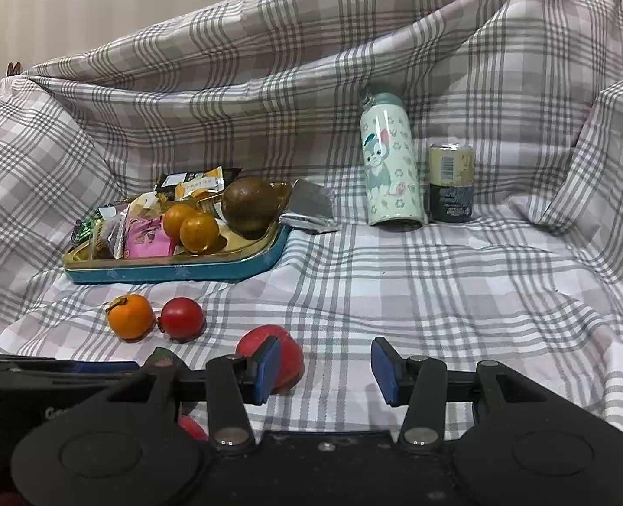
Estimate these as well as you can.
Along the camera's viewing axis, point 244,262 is 296 mm out.
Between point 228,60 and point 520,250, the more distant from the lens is point 228,60.
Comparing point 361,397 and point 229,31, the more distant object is point 229,31.
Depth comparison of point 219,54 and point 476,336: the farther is point 219,54.
